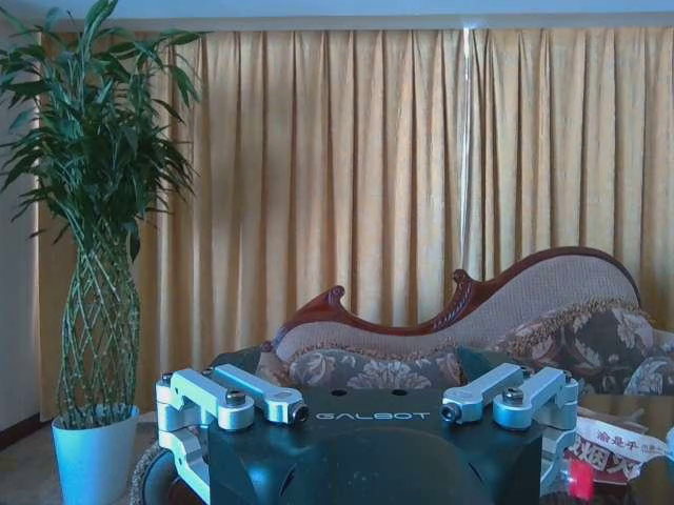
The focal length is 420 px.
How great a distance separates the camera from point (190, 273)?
8.003 ft

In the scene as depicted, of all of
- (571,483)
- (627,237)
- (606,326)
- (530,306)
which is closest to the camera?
(571,483)

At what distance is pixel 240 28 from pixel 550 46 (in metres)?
1.813

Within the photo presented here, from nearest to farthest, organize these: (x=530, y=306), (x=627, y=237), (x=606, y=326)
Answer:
1. (x=606, y=326)
2. (x=530, y=306)
3. (x=627, y=237)

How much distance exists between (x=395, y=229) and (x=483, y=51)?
1.170 metres

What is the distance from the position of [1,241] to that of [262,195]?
140.4cm

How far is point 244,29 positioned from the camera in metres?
2.406

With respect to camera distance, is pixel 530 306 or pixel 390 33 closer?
pixel 530 306

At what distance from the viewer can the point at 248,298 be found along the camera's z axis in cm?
246.6

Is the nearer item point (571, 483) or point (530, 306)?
point (571, 483)

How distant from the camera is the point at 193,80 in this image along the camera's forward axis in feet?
7.898

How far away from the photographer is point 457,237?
2.397 metres

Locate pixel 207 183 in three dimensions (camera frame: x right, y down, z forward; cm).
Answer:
(-76.9, -43.8, 243.5)

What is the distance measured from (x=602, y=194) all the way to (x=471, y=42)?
116.9 cm

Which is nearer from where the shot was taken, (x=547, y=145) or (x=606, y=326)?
(x=606, y=326)

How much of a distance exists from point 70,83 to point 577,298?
230.6 cm

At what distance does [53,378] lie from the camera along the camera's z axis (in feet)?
7.828

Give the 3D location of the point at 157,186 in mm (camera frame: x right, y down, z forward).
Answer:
(-902, -355, 2056)

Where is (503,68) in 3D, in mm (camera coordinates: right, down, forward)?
(967, -1109, 2413)

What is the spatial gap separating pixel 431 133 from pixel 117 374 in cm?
203.7

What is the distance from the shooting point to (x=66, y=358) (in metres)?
1.669

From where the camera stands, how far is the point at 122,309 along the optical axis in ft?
5.769

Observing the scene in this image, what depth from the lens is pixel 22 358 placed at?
2.336 m
